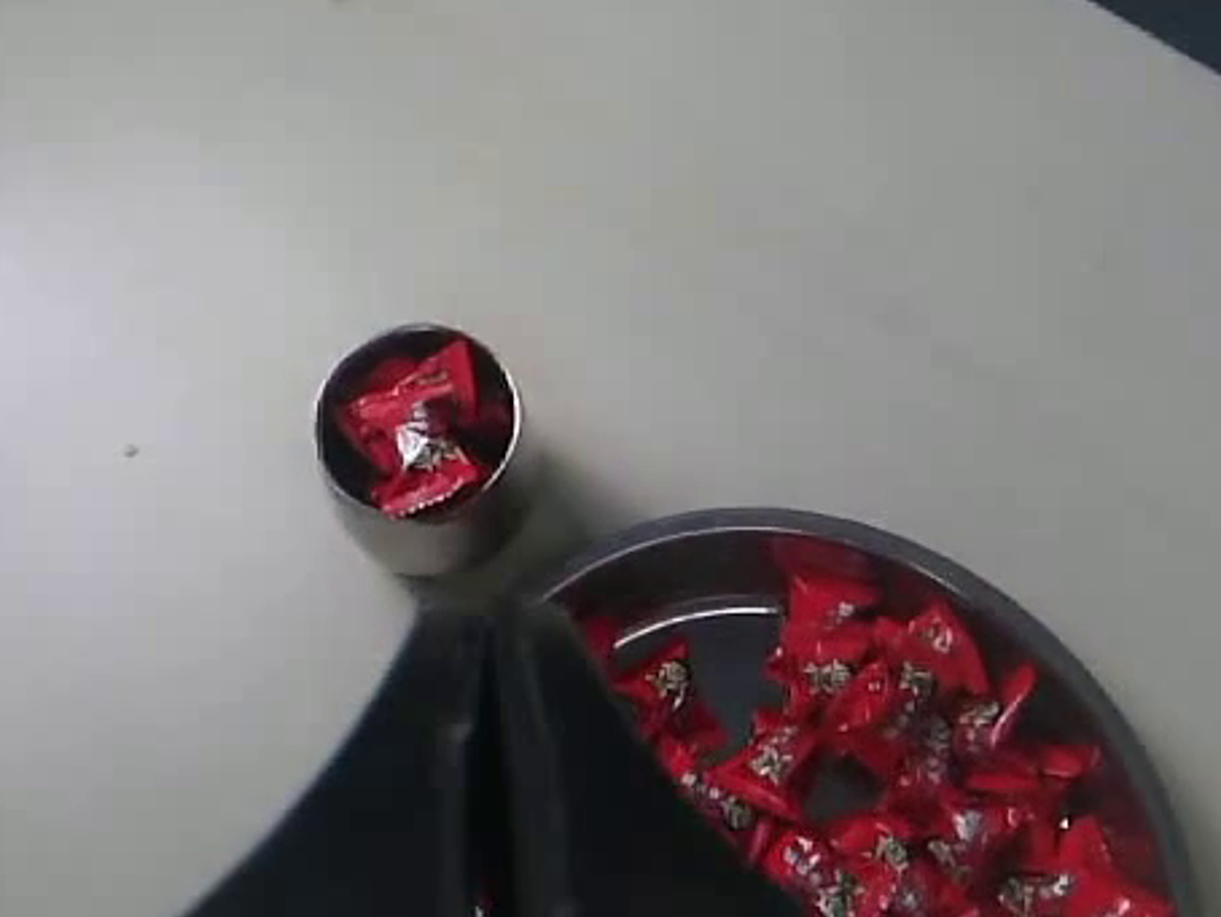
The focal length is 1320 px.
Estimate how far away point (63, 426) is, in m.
0.515
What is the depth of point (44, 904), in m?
0.443
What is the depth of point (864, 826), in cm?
41.4
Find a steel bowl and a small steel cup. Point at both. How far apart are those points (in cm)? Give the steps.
Steel bowl: at (700, 576), depth ≈ 44.8 cm
Small steel cup: at (437, 541), depth ≈ 41.3 cm
Difference across the image ≈ 8.9 cm
Depth difference = 44.8 − 41.3 = 3.5 cm
Distance = √(difference across the image² + depth difference²) = √(8.9² + 3.5²) = 9.6 cm
